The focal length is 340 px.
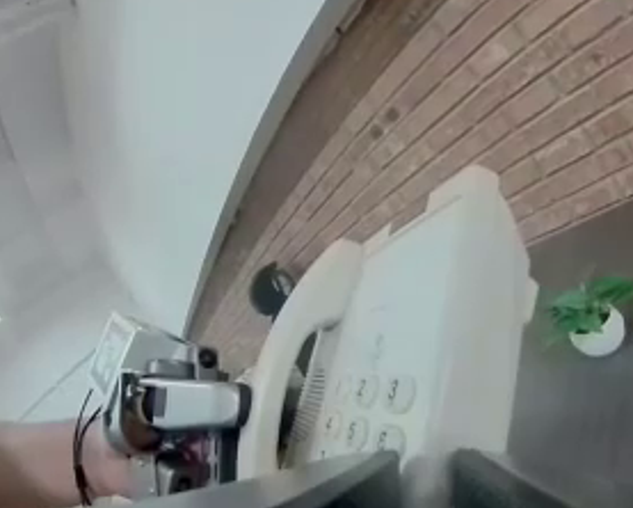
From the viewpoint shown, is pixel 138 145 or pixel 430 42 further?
pixel 138 145

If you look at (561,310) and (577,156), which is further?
(577,156)

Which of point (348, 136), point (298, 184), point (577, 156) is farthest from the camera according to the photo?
point (298, 184)

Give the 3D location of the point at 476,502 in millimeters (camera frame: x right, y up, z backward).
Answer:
(41, -71, -76)

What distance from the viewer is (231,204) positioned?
1.406 m

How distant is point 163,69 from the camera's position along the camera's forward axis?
1.164 metres

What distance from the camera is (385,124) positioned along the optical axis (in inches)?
32.95

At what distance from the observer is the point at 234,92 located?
95.7 centimetres

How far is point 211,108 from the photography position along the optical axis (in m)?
1.077

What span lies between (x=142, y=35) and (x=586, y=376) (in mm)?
1562

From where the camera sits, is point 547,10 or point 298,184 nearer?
point 547,10

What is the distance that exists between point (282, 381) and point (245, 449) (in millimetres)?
43

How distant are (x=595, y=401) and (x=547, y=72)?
1.900 ft

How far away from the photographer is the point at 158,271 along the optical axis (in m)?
2.757

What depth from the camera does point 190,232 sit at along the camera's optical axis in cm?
177.0

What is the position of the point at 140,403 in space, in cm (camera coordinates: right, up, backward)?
(-12.6, -9.8, -22.9)

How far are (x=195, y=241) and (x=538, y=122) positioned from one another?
1608mm

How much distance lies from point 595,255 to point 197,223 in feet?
5.126

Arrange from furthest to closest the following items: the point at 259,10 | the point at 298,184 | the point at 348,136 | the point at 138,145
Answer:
the point at 138,145, the point at 298,184, the point at 348,136, the point at 259,10

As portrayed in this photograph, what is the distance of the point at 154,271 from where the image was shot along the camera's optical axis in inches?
113.67

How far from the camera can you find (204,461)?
0.252 m

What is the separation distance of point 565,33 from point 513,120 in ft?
0.649

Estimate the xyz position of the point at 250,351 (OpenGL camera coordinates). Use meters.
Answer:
(-0.552, -0.766, -2.801)
